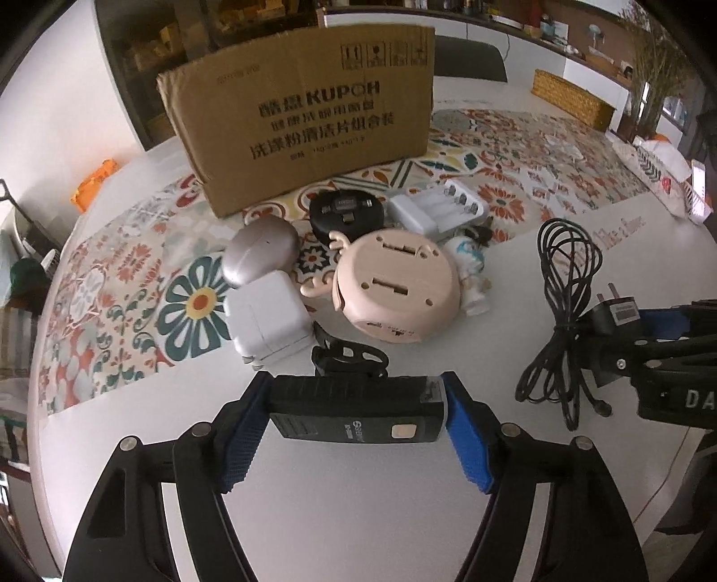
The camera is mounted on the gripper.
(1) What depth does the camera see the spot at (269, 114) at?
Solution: 0.165 m.
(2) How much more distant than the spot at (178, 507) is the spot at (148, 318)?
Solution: 0.073 m.
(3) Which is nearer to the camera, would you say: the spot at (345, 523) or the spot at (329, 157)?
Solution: The spot at (345, 523).
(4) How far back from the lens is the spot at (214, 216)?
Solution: 0.237 m.
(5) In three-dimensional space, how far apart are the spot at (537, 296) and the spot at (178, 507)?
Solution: 0.279 m.
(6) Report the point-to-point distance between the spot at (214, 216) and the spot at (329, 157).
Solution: 0.125 m.
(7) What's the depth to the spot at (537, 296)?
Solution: 0.166 m.
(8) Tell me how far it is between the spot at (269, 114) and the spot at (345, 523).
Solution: 0.269 m.
